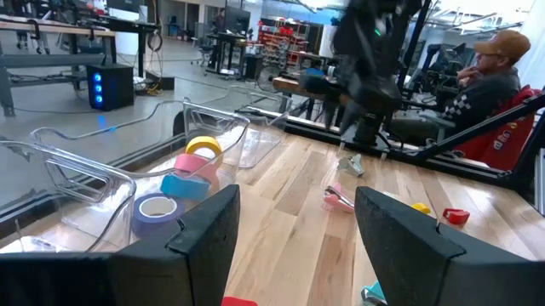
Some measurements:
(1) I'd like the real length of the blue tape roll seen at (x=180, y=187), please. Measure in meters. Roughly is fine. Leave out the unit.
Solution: 0.06
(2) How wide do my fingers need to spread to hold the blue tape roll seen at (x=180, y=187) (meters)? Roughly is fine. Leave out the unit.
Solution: 0.03
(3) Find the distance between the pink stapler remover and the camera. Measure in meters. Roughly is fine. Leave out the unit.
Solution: 0.46
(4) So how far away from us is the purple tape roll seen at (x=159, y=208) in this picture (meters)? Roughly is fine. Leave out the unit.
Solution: 0.33
